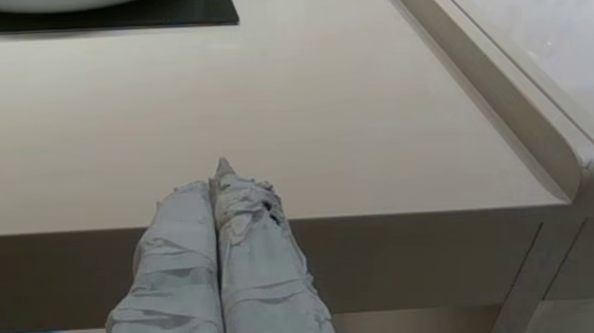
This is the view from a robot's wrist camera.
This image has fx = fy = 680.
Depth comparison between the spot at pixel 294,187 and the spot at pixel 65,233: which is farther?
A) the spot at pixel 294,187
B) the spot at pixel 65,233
A)
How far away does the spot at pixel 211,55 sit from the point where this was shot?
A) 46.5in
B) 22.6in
B)
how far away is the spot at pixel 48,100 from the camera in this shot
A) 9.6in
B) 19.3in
B)
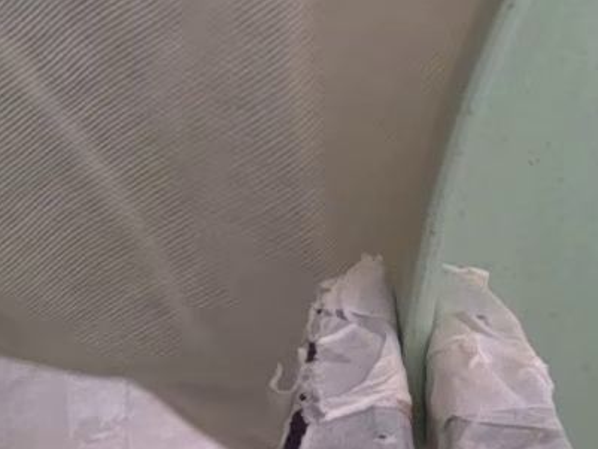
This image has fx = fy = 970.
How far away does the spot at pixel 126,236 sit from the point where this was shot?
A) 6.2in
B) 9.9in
A)
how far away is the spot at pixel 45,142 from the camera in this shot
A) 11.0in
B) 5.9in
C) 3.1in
B)
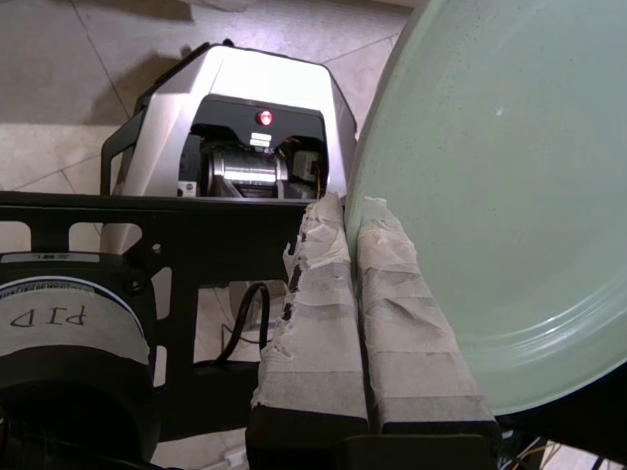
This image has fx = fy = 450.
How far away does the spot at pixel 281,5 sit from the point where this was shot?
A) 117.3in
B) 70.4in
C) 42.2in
C)
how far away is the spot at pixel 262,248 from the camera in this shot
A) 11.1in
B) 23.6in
A)
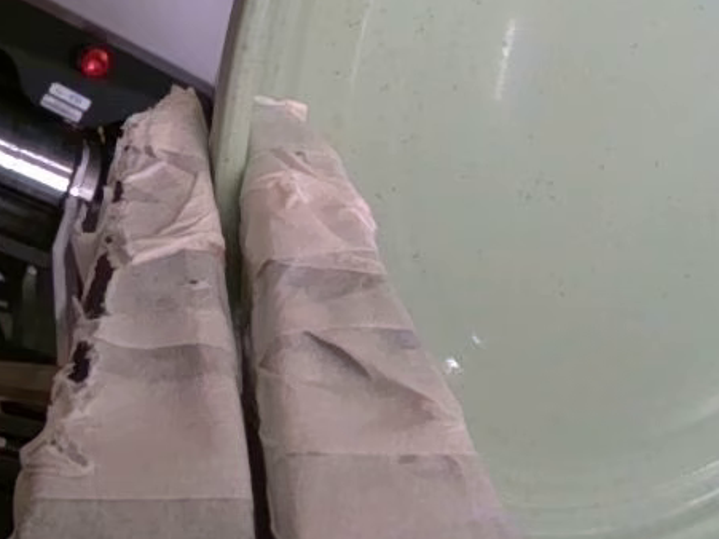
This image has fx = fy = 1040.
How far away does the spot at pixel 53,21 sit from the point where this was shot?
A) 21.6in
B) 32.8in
B)
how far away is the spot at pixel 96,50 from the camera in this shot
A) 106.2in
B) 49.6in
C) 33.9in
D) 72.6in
C)
